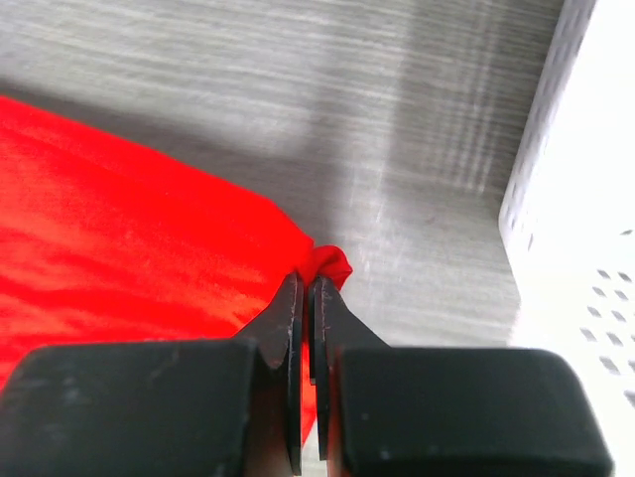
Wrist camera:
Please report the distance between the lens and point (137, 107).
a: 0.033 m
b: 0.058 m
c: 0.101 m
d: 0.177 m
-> d
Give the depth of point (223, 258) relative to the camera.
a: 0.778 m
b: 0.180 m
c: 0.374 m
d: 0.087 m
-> b
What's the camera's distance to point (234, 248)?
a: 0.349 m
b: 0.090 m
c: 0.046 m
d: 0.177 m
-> d
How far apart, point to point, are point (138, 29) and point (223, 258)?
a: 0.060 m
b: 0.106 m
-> b
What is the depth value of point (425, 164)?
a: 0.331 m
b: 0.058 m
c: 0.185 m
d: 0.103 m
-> c
